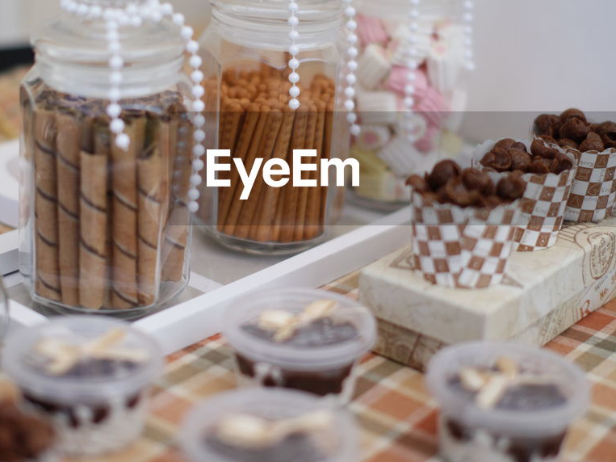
How far back from the lens is the clear plastic lid at pixel [272, 410] (m)? No need to be exact. Just the number.
0.87

Okay, the white pearl necklace at pixel [117, 67] versus the white serving tray at pixel [207, 258]: which one's closer to the camera?
white pearl necklace

